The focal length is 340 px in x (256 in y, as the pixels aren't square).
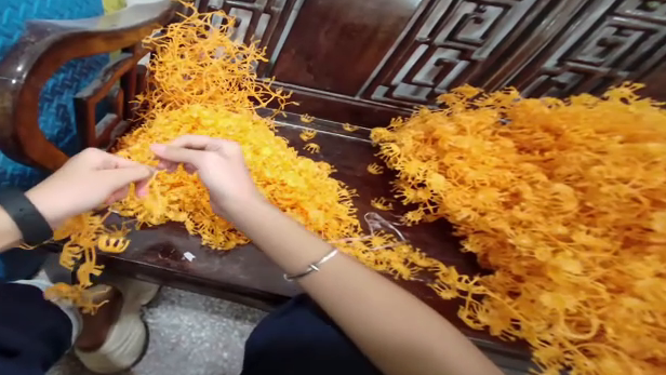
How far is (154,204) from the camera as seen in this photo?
363 mm

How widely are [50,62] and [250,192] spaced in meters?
0.206

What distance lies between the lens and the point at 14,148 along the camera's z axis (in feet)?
0.614

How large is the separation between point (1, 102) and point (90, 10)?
391 millimetres

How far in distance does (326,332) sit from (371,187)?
1.200ft

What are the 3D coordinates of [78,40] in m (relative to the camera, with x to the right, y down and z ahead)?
(-0.205, -0.168, 0.225)

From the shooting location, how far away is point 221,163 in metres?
0.259

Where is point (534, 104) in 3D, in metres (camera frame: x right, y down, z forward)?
(0.245, -0.151, 0.592)

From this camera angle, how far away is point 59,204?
17.3 centimetres

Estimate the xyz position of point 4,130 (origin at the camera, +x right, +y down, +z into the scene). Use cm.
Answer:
(-22.2, -5.1, 17.3)

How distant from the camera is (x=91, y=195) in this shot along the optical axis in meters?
0.192

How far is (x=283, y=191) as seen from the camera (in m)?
0.445

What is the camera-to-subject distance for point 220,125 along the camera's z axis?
422mm

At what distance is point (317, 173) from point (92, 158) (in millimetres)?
327

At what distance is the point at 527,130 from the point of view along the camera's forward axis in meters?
0.604

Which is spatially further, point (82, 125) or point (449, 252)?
point (449, 252)

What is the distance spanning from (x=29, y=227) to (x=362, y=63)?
66.6 cm

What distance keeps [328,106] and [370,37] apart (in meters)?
0.176

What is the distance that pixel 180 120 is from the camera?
408 millimetres
